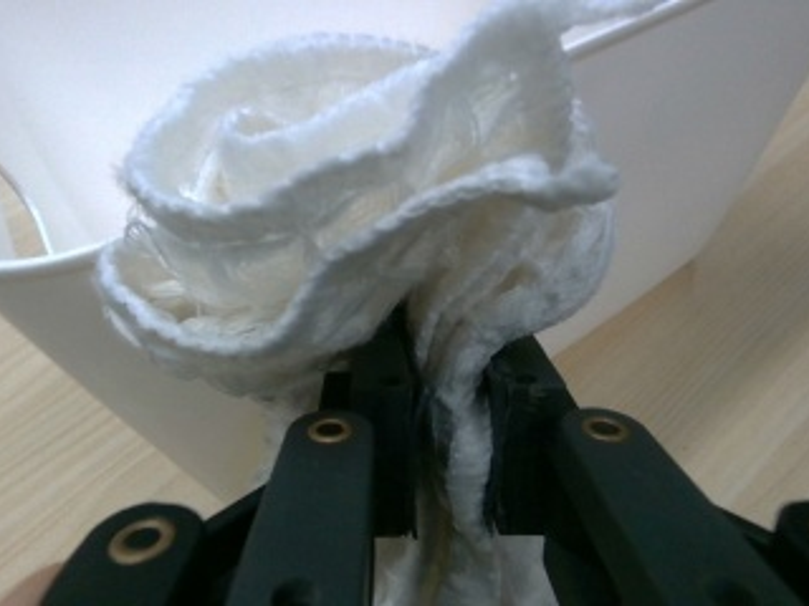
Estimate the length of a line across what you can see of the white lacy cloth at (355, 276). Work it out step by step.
Physical size ≈ 7.3 cm
Edges: (121, 238), (573, 312)
Size in pixels = sqrt((573 - 121)^2 + (312 - 238)^2) = 458 px
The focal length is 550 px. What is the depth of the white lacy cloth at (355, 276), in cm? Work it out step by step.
Depth = focal length * physical size / size in pixels = 550 * 7.3 / 458 = 8.8 cm
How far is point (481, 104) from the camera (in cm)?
8.3
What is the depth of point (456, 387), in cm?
8.7
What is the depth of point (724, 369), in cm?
22.1
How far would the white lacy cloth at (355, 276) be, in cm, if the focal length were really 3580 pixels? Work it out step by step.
Depth = focal length * physical size / size in pixels = 3580 * 7.3 / 458 = 57.1 cm
